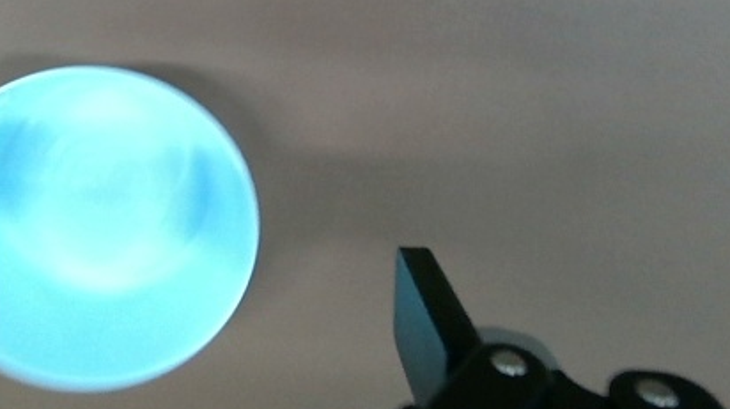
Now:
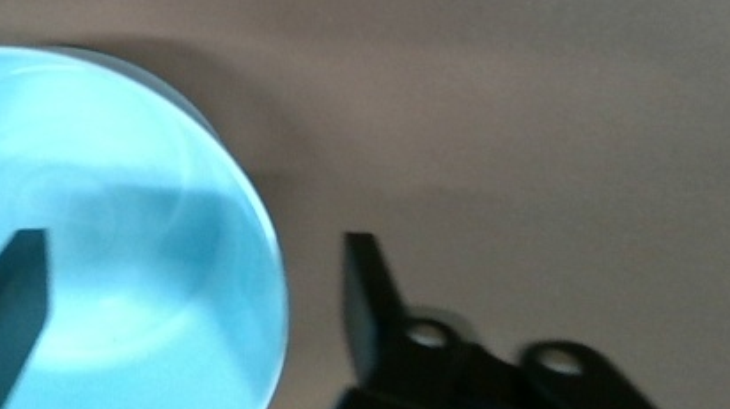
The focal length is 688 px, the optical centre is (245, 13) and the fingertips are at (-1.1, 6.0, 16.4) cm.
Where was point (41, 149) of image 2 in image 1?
[93, 138]
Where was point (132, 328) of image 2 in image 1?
[148, 261]
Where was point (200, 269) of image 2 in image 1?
[198, 217]
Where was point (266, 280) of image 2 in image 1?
[244, 225]
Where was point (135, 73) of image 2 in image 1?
[163, 85]
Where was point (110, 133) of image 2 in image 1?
[141, 126]
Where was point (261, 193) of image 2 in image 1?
[247, 164]
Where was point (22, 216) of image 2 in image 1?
[75, 184]
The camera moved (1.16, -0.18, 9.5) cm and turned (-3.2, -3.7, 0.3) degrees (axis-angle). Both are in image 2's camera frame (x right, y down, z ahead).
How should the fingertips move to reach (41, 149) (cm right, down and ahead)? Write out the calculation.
In image 1: (93, 138)
Lens distortion: small
With the camera's turn undone = (93, 138) rotated by (3.2, 3.7, -0.3) degrees = (141, 98)
Parallax in x = 141 - 41 = 100 px
Pixels from centre = 141 - 245 = -104 px
Depth = (focal length × move right - pixels from centre × move ahead) / parallax = (688 × 1.16 - (-104) × 9.5) / 100 = (798.08 - (-988)) / 100 = 1786.08 / 100 = 17.9 cm
Right of the camera = (x - centre x) × depth / focal length = (41 - 245) × 17.9 / 688 = -5.3 cm
Down from the camera = (y - centre y) × depth / focal length = (149 - 13) × 17.9 / 688 = 3.5 cm
Offset = (right, down, depth) - fingertips = (-5.3, 3.5, 17.9) - (-1.1, 6.0, 16.4) = (-4.2, -2.5, 1.5) cm
Would the fingertips close on that exact spot? no
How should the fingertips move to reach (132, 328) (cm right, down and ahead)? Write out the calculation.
In image 1: (148, 261)
Lens distortion: small
With the camera's turn undone = (148, 261) rotated by (3.2, 3.7, -0.3) degrees = (195, 217)
Parallax in y = 217 - 328 = -111 px
Pixels from centre = 217 - 13 = 204 px
Depth = (focal length × move down - pixels from centre × move ahead) / parallax = (688 × (-0.18) - 204 × 9.5) / (-111) = (-123.84 - 1938) / (-111) = -2061.84 / (-111) = 18.6 cm
Right of the camera = (x - centre x) × depth / focal length = (132 - 245) × 18.6 / 688 = -3.1 cm
Down from the camera = (y - centre y) × depth / focal length = (328 - 13) × 18.6 / 688 = 8.5 cm
Offset = (right, down, depth) - fingertips = (-3.1, 8.5, 18.6) - (-1.1, 6.0, 16.4) = (-2.0, 2.5, 2.2) cm
Would the fingertips close on that exact spot? no
